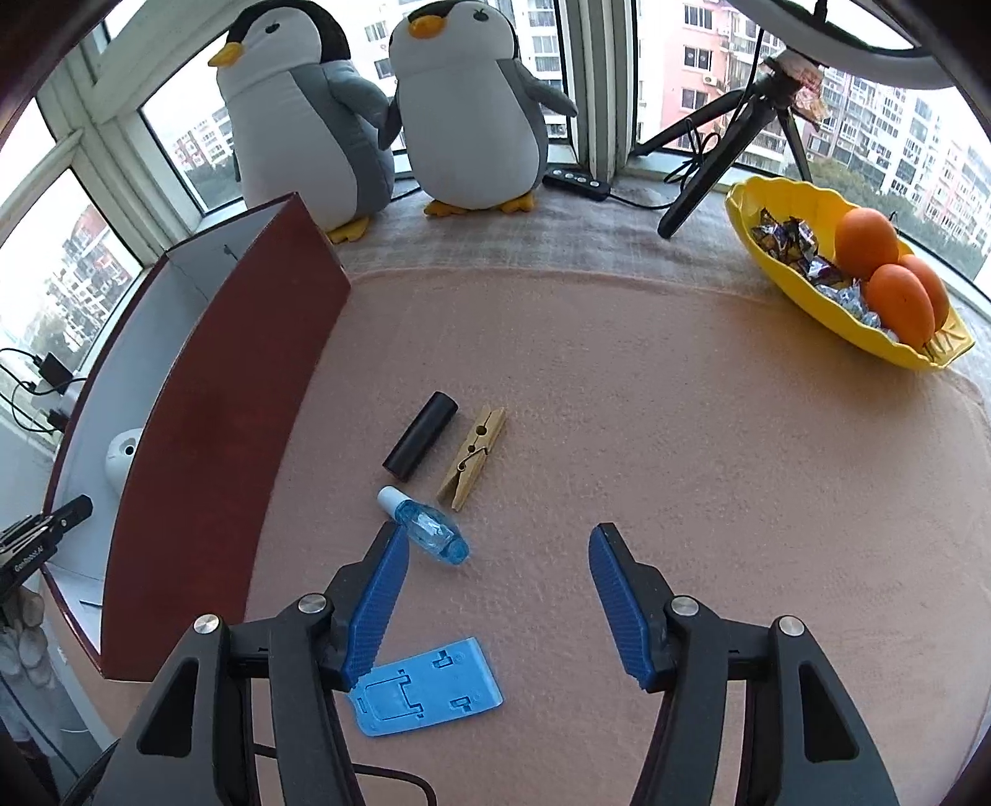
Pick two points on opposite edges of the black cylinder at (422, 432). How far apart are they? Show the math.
Actual span ≈ 5.3 cm
Edge pixels: (392, 475), (449, 396)
Span in pixels = √((449 - 392)² + (475 - 396)²) = 97 px
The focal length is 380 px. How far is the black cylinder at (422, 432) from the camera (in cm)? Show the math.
Distance = focal length · actual span / span in pixels = 380 · 5.3 / 97 = 20.8 cm
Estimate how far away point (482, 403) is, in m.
0.22
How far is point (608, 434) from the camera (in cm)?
20.1
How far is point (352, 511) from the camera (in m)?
0.20
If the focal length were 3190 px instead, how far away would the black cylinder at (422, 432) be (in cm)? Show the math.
Distance = focal length · actual span / span in pixels = 3190 · 5.3 / 97 = 174.3 cm
